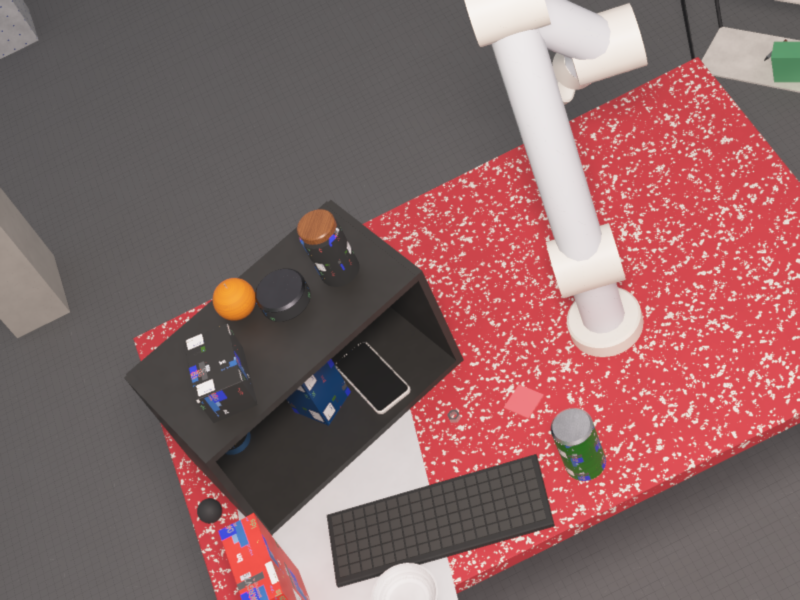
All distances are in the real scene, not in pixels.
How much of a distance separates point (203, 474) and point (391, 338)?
40.1 centimetres

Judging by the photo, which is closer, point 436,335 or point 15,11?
point 436,335

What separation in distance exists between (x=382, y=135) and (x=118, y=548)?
133.8cm

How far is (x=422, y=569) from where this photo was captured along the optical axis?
227.0 centimetres

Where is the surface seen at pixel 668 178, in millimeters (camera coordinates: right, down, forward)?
(478, -216, 2604)

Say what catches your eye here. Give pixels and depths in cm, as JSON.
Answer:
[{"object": "can", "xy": [578, 444], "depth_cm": 220.8}, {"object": "keyboard", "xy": [439, 520], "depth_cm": 231.6}]

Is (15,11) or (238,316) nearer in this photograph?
(238,316)

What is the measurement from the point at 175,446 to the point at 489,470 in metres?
0.586

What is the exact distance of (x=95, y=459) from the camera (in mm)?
3677

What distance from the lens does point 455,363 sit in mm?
2493

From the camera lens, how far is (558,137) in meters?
2.123

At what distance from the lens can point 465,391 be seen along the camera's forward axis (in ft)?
8.089

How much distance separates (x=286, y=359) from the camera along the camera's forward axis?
227.7cm

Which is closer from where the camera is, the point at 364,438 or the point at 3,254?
the point at 364,438

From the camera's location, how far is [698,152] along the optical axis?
2618 millimetres

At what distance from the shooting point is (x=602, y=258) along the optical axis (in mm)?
2263

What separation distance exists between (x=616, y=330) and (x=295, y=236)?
1.811 ft

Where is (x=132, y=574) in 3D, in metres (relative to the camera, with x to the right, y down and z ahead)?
(-0.630, 0.647, 3.446)
